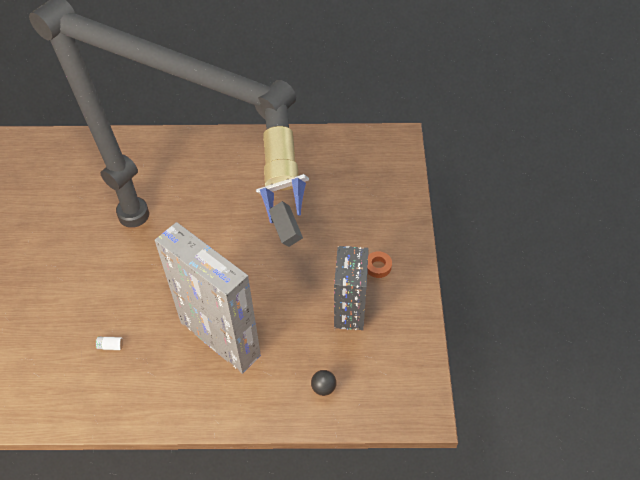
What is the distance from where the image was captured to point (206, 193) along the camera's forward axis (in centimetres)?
183.2

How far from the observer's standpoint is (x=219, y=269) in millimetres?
1330

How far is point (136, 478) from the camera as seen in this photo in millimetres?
2293

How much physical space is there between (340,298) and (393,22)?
7.938 feet

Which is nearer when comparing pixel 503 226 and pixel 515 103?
pixel 503 226

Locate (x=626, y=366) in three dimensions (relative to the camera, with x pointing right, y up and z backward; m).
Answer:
(1.023, -0.422, -2.499)

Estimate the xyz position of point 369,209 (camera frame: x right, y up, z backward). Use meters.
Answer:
(0.119, 0.073, -1.796)

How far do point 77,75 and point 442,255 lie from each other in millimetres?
1668

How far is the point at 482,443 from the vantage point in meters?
2.346

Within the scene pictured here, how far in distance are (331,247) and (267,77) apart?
182.9 centimetres

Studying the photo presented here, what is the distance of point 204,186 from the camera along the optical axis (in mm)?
1846

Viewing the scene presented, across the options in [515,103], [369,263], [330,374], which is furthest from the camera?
[515,103]

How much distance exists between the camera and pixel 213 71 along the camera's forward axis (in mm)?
1405

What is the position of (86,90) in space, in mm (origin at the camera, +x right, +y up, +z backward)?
(-458, 293, -1470)

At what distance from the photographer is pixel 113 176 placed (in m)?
1.628

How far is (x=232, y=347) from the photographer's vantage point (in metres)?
1.469

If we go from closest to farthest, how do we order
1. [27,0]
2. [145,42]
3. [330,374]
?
[145,42] < [330,374] < [27,0]

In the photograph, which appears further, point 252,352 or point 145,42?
point 252,352

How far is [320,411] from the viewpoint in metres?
1.489

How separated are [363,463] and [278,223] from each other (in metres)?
1.221

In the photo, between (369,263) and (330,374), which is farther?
(369,263)

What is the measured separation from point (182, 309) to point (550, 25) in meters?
2.723

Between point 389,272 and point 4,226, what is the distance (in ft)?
3.006
